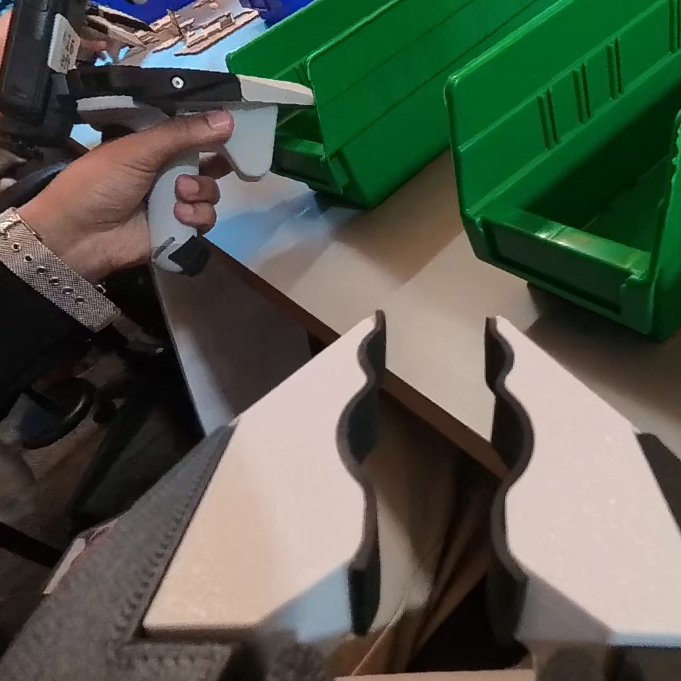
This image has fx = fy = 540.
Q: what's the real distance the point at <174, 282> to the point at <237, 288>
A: About 3.9 in
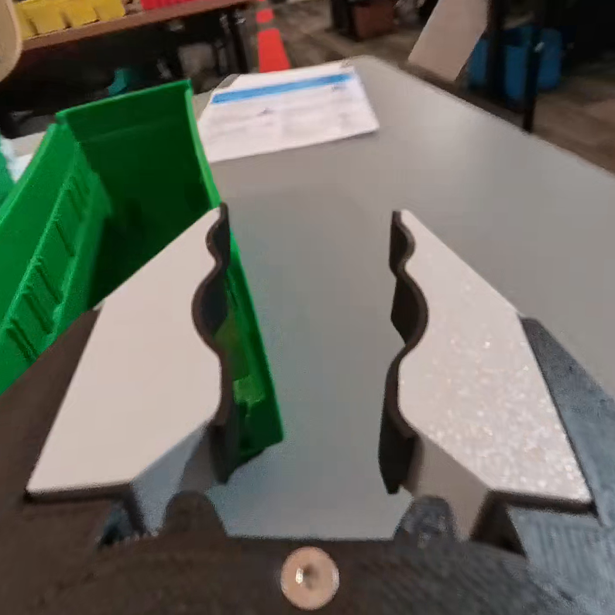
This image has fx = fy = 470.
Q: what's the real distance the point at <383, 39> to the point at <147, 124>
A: About 171.5 in
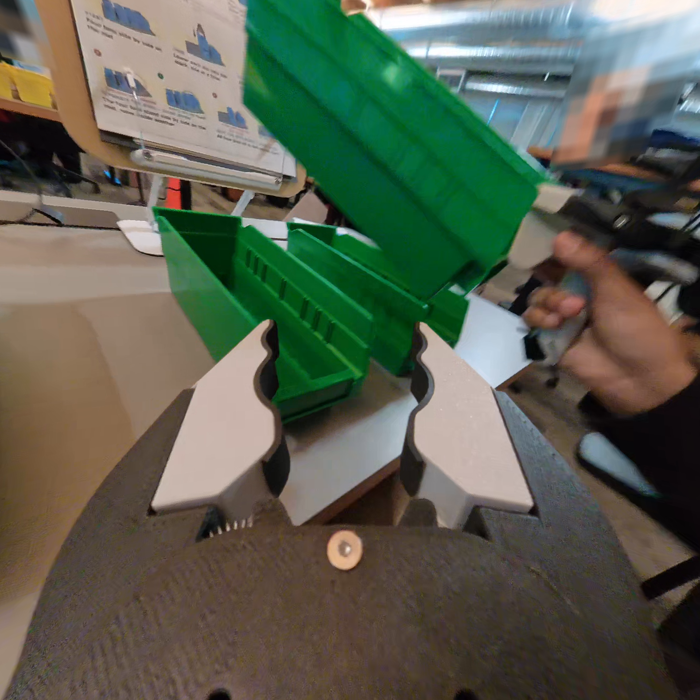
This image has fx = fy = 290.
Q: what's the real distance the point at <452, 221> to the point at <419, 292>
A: About 2.3 in
